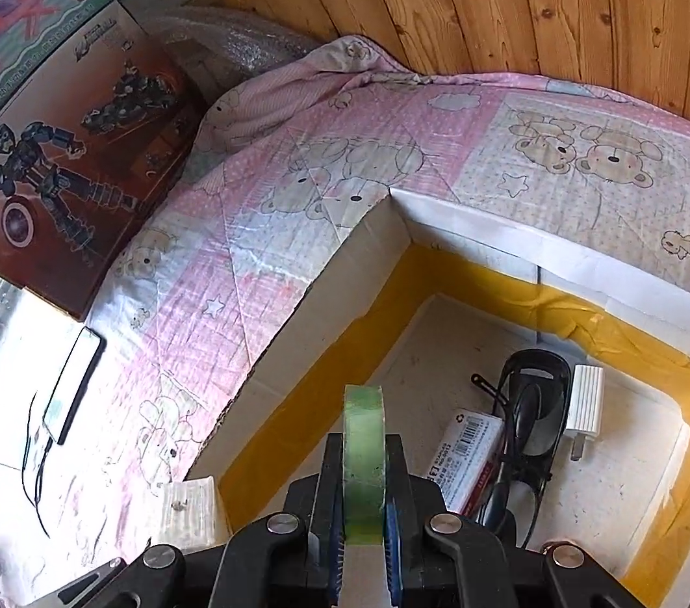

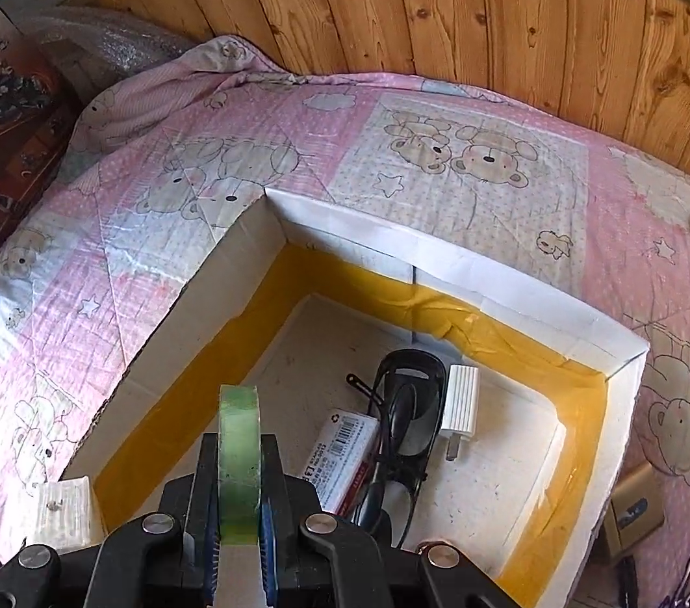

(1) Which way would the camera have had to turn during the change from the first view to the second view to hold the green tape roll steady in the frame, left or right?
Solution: left
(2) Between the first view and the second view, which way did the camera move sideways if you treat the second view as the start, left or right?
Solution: left
